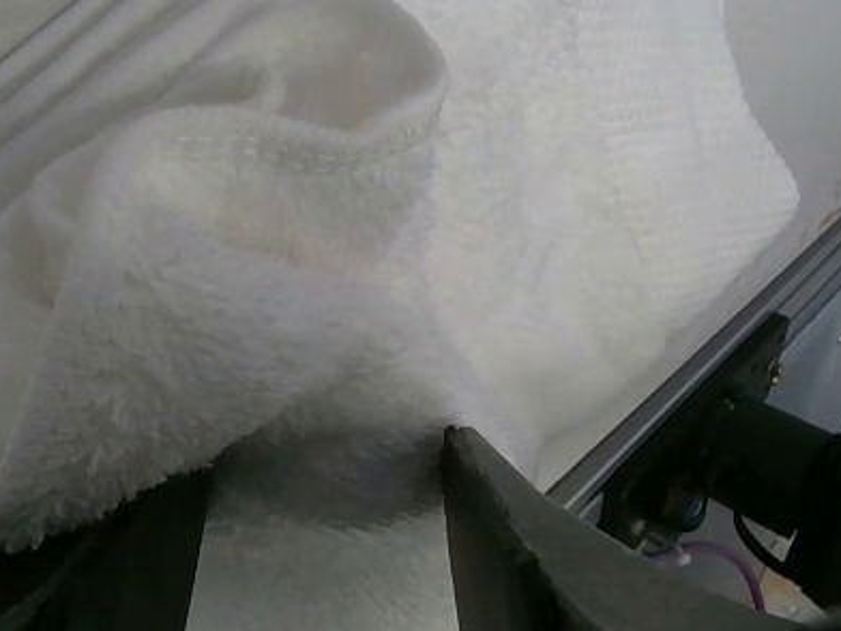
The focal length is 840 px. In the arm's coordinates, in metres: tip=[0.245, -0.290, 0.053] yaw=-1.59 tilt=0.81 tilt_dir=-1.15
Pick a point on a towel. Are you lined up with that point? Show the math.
Towel: pixel (391, 157)
Where the gripper would land if lowered vertically: (323, 436)
Gap right in the picture ≈ 0.009 m
Gap up in the picture ≈ 0.052 m
Picture right, in the arm's axes = (cos(yaw), sin(yaw)) = (cos(-1.59), sin(-1.59)) = (-0.019, -1.000)
Picture up, in the arm's axes = (-sin(yaw), cos(yaw)) = (1.000, -0.019)
Move = gap right * picture right + gap up * picture up = 0.009 * (-0.019, -1.000) + 0.052 * (1.000, -0.019) = (0.052, -0.010) m
Goal = tip + move = (0.245, -0.290) + (0.052, -0.010) = (0.297, -0.300) m
Length of the move = sqrt(0.052^2 + (-0.010)^2) = 0.053 m
Lined up (within 0.02 m)? 0.053 >= 0.02, so no
